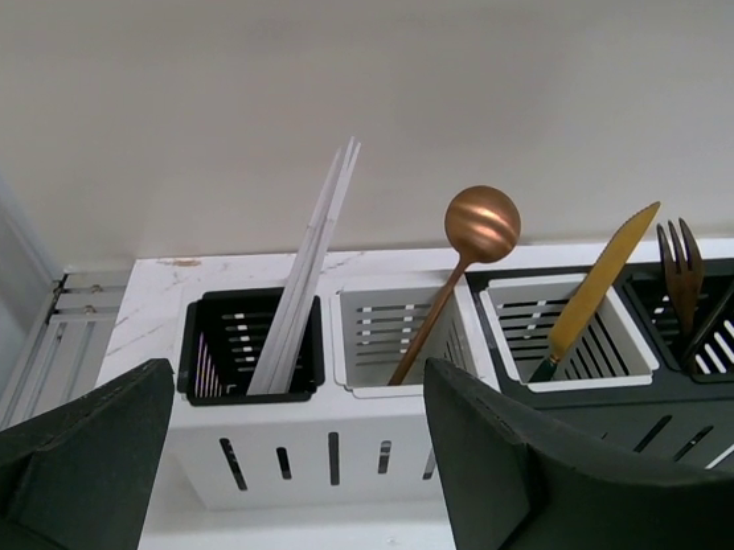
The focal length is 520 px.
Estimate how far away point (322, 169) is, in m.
0.478
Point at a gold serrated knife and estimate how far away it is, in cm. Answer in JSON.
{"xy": [582, 306], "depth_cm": 32.8}
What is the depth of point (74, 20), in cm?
37.6
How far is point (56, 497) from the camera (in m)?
0.083
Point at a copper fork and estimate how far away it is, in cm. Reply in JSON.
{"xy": [683, 262], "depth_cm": 32.3}
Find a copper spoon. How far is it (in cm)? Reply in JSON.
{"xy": [483, 218], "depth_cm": 31.8}
